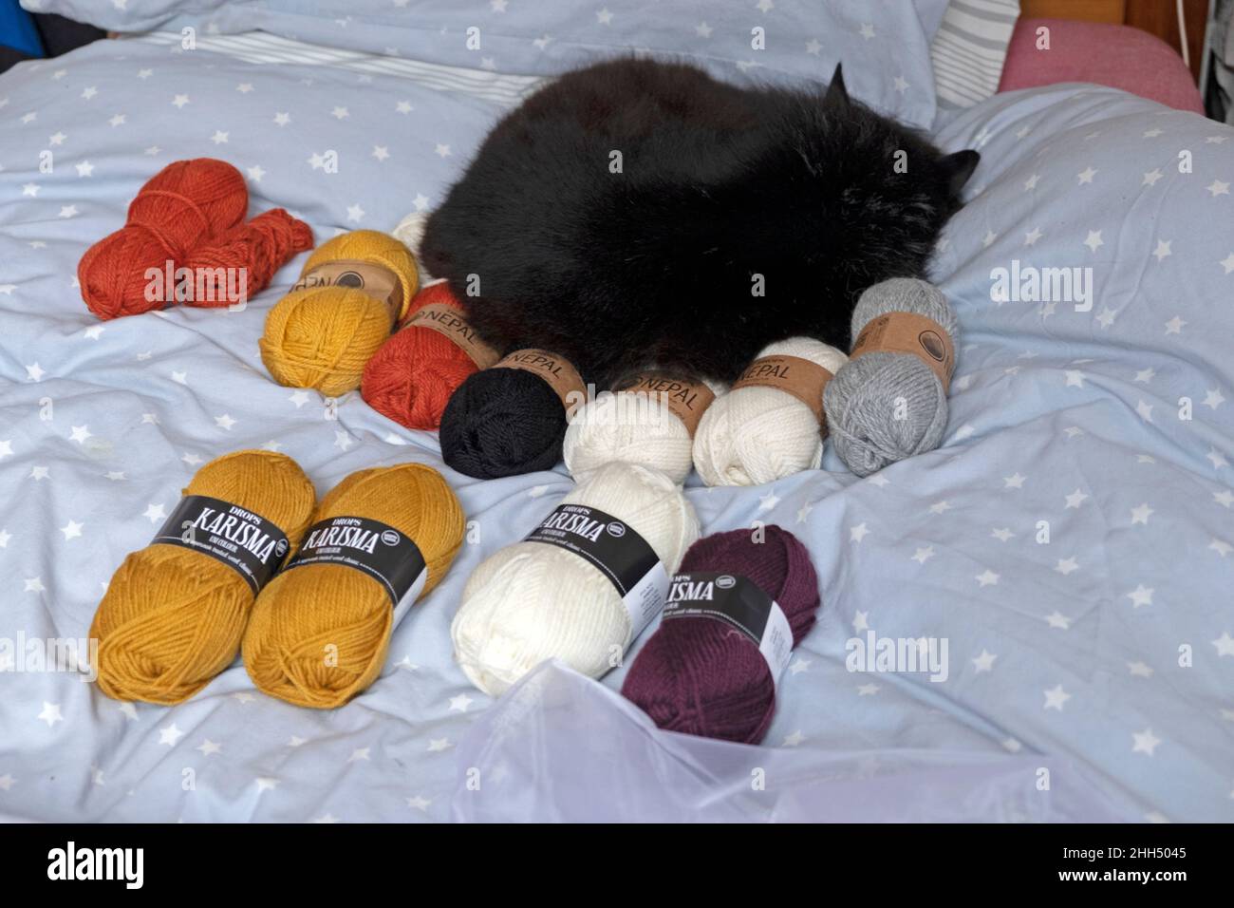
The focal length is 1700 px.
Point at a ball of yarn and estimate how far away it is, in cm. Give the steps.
Pixel: (192, 590)
Opposite edges: (118, 698), (285, 456)
Span in pixels = √((285 − 118)² + (698 − 456)²) = 294 px
Physical span ≈ 14.6 cm
Distance = focal length × physical span / span in pixels = 1700 × 14.6 / 294 = 84.4 cm
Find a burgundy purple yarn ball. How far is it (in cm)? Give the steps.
Pixel: (720, 653)
Opposite edges: (674, 730), (788, 533)
Span in pixels = √((788 − 674)² + (730 − 533)²) = 228 px
Physical span ≈ 10.9 cm
Distance = focal length × physical span / span in pixels = 1700 × 10.9 / 228 = 81.3 cm
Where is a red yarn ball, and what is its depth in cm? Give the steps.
Pixel: (186, 237)
Opposite edges: (78, 274), (285, 213)
Span in pixels = √((285 − 78)² + (274 − 213)²) = 216 px
Physical span ≈ 14.2 cm
Distance = focal length × physical span / span in pixels = 1700 × 14.2 / 216 = 111.8 cm
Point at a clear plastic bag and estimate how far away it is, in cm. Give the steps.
Pixel: (733, 781)
Opposite edges: (461, 751), (1128, 805)
Span in pixels = √((1128 − 461)² + (805 − 751)²) = 669 px
Physical span ≈ 29.8 cm
Distance = focal length × physical span / span in pixels = 1700 × 29.8 / 669 = 75.7 cm
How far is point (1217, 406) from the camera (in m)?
0.91
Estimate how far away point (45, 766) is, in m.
0.81
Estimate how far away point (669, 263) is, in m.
1.00
